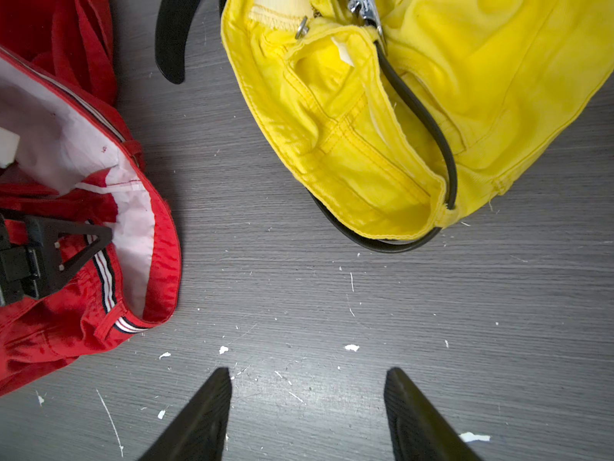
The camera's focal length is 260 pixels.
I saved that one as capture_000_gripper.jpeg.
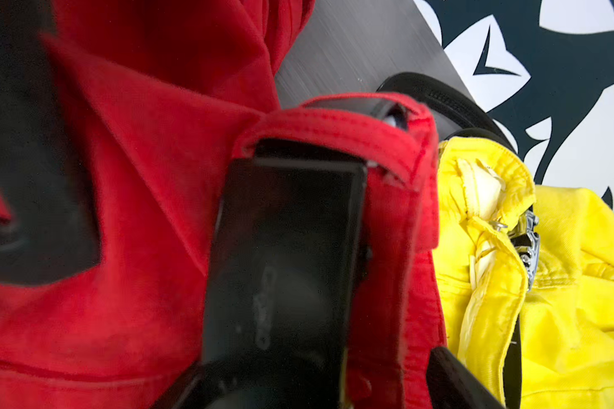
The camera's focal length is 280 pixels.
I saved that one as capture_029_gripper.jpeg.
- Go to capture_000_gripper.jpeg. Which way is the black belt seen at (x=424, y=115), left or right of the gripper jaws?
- Right, I think.
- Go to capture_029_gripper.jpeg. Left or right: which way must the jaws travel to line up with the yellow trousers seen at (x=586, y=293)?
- Right, as far as I can tell.
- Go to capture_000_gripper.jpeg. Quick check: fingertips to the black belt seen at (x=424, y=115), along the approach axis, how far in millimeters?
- About 140 mm.
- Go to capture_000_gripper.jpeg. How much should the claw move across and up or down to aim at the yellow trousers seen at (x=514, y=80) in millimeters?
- 148 mm to the right and 96 mm up should do it.
